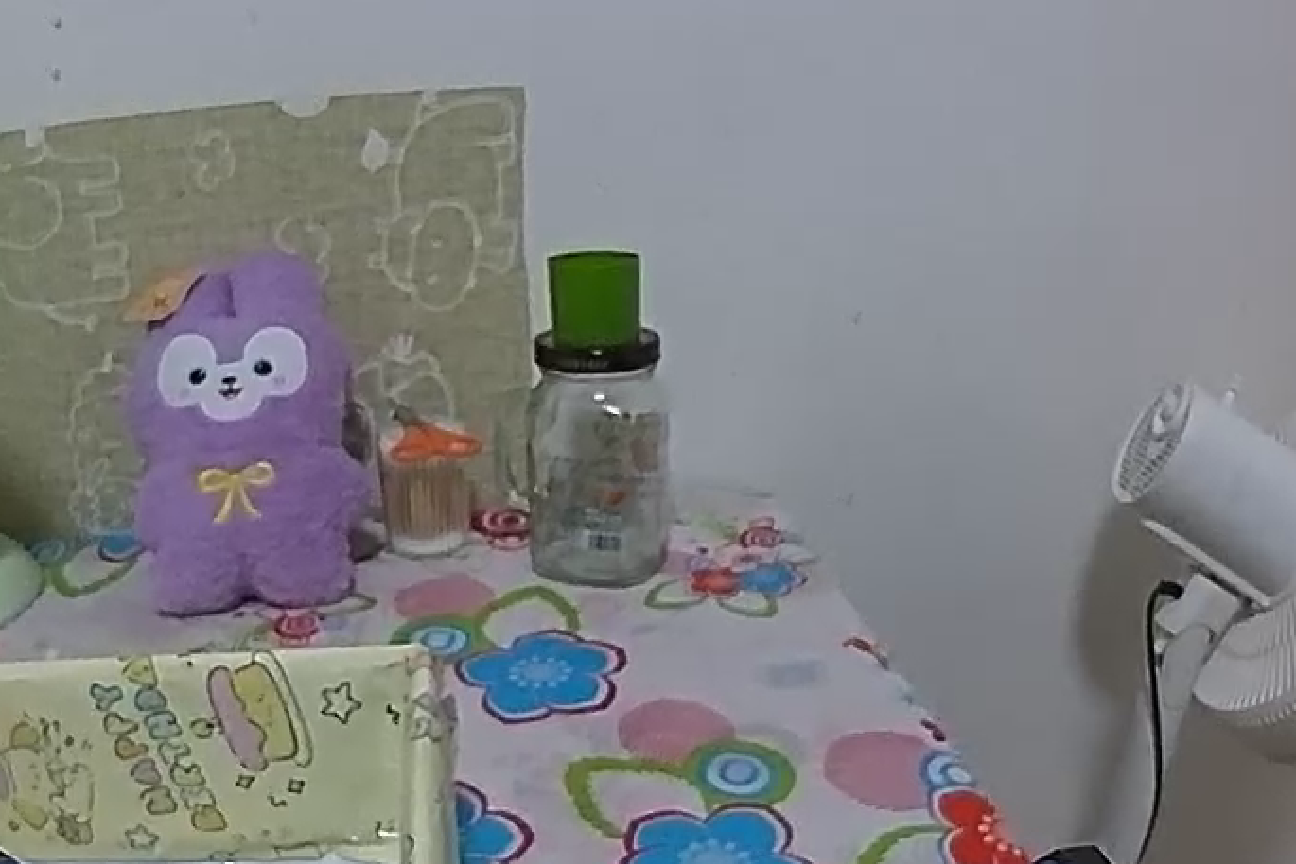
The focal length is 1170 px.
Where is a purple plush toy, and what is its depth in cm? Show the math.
Position in the image: (252, 496)
Edges: (137, 441), (341, 425)
Span in the image = √((341 - 137)² + (441 - 425)²) = 205 px
Real span ≈ 12.3 cm
Depth = focal length × real span / span in the image = 1170 × 12.3 / 205 = 70.2 cm
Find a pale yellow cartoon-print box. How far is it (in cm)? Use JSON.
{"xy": [148, 760], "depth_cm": 40.5}
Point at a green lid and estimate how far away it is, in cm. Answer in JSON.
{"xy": [589, 282], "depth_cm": 62.0}
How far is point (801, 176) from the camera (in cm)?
74.1
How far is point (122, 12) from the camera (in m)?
0.660
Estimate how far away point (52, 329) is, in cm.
73.2
